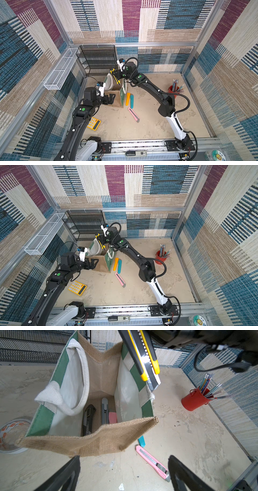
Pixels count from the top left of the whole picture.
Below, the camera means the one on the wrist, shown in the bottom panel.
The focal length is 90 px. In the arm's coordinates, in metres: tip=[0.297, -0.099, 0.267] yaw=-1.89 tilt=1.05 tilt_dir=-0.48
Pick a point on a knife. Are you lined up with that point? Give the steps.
Knife: at (143, 357)
Going straight down, the gripper lands at: (104, 465)
Error right in the image ≈ 0.016 m
Error up in the image ≈ 0.115 m
Image right, in the arm's axes = (cos(yaw), sin(yaw)) = (cos(-1.89), sin(-1.89)) = (-0.314, -0.949)
Image up, in the arm's axes = (-sin(yaw), cos(yaw)) = (0.949, -0.314)
Move = error right × image right + error up × image up = 0.016 × (-0.314, -0.949) + 0.115 × (0.949, -0.314) = (0.104, -0.051) m
Target = tip + move = (0.297, -0.099) + (0.104, -0.051) = (0.401, -0.150) m
Distance to move = √(0.104² + (-0.051)²) = 0.116 m
Lined up (within 0.02 m)? 0.116 ≥ 0.02, so no
